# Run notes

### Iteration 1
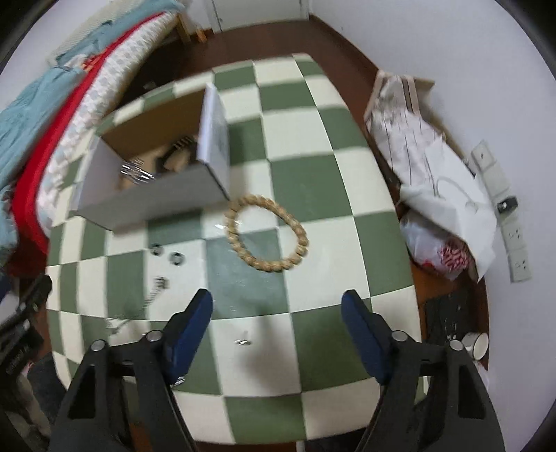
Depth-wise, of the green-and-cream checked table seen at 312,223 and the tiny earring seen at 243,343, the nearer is the tiny earring.
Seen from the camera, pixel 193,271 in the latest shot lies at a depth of 7.9 inches.
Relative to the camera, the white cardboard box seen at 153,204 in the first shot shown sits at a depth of 7.5 inches.

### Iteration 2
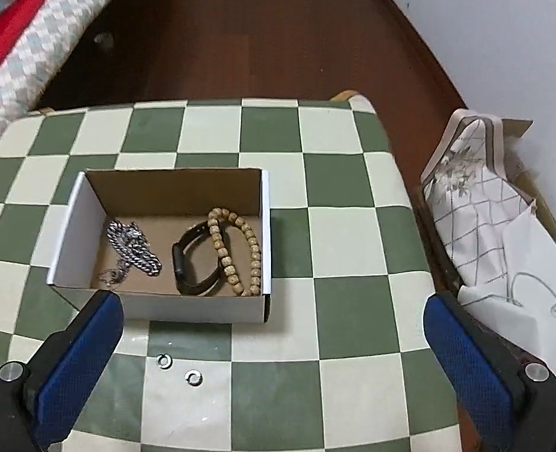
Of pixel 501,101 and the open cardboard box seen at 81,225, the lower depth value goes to the open cardboard box seen at 81,225.
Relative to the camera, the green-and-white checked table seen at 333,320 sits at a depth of 12.7 inches.

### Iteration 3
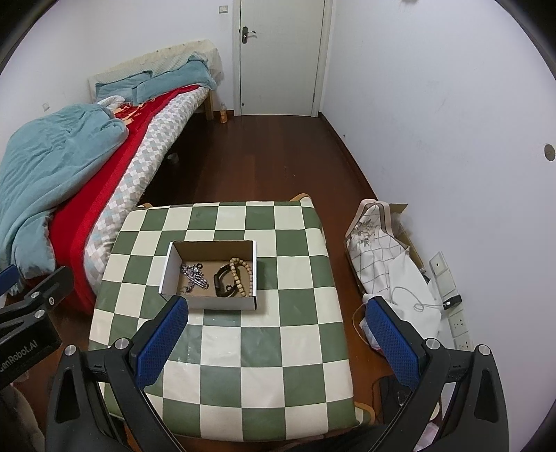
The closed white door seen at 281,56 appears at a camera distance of 61.5 inches.
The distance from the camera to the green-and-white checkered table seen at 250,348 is 14.1 inches.
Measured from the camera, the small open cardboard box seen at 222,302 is 14.3 inches away.
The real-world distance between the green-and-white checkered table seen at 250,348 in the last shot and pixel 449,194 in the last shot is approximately 33.2 inches.
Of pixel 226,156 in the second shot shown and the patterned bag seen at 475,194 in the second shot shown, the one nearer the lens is pixel 226,156 in the second shot shown.
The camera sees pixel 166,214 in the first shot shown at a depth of 8.5 inches.
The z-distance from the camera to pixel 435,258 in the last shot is 27.8 inches.
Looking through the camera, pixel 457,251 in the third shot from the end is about 16.0 inches away.
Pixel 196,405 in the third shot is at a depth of 10.9 inches.
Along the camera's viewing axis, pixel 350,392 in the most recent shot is 12.0 inches out.
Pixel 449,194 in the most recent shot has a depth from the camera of 24.2 inches.
